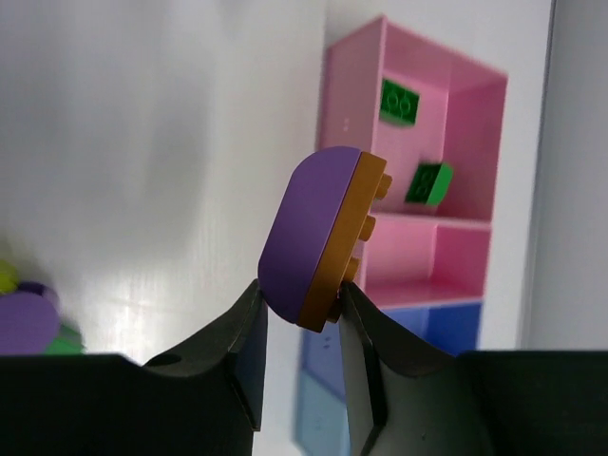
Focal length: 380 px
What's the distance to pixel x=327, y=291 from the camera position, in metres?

0.125 metres.

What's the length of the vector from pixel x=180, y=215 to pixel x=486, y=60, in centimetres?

40.7 centimetres.

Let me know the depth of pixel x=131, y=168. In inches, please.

10.2 inches.

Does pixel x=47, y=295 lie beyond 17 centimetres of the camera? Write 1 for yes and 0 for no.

1

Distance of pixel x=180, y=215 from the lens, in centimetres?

27.9 centimetres.

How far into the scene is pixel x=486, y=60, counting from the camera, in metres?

0.452 metres.

